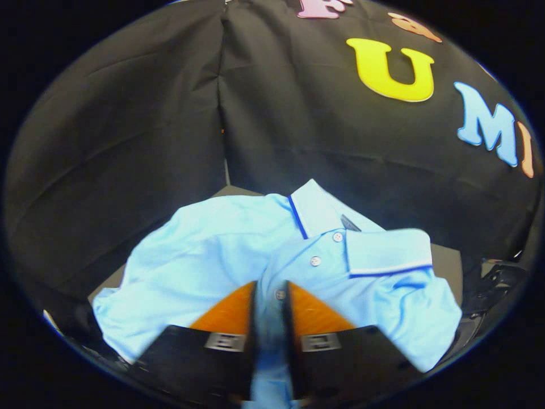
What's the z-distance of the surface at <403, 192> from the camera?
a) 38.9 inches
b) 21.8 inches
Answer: b)
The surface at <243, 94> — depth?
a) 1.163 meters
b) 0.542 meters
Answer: b)
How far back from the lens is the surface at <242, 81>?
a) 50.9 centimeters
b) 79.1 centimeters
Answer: a)
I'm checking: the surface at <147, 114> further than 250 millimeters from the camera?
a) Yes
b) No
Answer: a)
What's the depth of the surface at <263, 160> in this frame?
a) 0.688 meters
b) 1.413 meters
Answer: a)
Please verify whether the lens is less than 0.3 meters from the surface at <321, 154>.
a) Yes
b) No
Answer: b)
